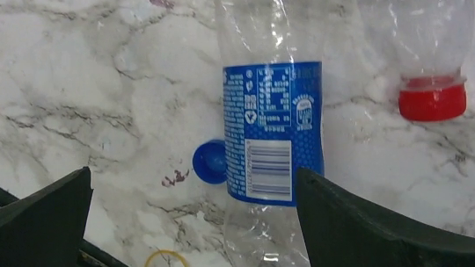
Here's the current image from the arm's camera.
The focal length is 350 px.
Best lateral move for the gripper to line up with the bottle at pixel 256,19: right.
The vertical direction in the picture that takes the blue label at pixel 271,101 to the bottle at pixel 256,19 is up.
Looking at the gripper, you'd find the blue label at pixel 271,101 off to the right in this shot.
